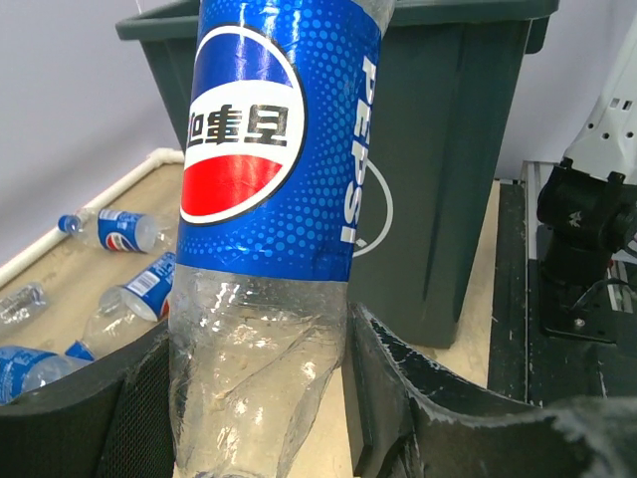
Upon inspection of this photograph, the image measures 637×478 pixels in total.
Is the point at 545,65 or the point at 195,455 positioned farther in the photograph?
the point at 545,65

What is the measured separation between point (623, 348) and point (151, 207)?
28.41 inches

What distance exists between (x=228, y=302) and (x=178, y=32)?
274 millimetres

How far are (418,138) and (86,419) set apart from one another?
286 mm

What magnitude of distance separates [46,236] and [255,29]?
2.415 feet

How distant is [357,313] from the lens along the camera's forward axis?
5.28 inches

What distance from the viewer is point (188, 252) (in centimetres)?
11.6

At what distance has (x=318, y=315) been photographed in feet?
0.38

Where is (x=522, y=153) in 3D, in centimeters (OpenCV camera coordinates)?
(35.4, -14.8, 76.7)

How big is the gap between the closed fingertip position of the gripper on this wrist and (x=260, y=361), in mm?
39

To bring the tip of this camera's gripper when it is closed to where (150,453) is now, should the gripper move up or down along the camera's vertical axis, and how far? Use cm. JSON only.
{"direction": "down", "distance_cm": 2.3}

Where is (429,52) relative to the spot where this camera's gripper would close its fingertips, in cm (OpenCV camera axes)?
(8.4, -14.0, 12.1)

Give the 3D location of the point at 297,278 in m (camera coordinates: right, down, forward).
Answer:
(-0.006, 0.010, 0.112)

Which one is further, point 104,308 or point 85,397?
point 104,308

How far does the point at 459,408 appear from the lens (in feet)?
0.21

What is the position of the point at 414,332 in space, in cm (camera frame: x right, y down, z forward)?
(10.0, 9.8, 45.8)

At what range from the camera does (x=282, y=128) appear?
11.0cm

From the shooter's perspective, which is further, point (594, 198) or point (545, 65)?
point (545, 65)

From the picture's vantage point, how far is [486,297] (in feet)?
1.75

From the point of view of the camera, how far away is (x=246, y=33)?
4.34 inches

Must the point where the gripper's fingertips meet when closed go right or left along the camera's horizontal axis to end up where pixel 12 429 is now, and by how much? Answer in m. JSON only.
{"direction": "left", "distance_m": 0.019}

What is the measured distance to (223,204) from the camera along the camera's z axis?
0.11 m

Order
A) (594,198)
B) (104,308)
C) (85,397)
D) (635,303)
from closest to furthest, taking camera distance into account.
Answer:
(85,397) → (594,198) → (635,303) → (104,308)

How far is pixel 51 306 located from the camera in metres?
0.59

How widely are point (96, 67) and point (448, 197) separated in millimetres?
725

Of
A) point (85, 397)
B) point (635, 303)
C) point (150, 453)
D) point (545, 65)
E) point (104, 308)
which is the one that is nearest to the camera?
point (85, 397)

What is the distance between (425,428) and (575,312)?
490 mm
